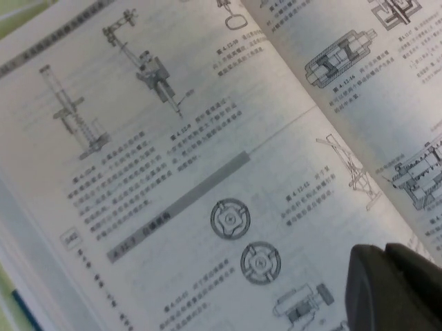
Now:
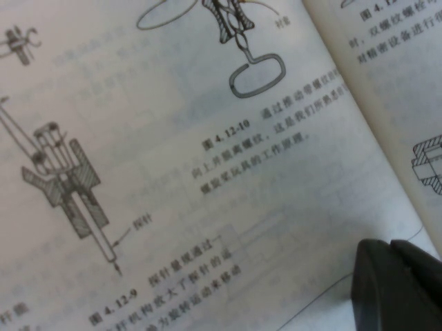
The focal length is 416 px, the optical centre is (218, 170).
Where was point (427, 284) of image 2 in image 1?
on the gripper
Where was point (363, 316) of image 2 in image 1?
on the gripper
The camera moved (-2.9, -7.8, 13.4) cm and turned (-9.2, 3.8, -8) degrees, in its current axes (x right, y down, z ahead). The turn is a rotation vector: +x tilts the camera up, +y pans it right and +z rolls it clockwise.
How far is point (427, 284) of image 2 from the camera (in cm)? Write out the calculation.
Same point in image 1: it moves with the camera, so can't triangulate
Estimated depth: about 8.8 cm
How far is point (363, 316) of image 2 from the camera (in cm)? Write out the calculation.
Same point in image 1: it moves with the camera, so can't triangulate
Estimated depth: about 10.1 cm
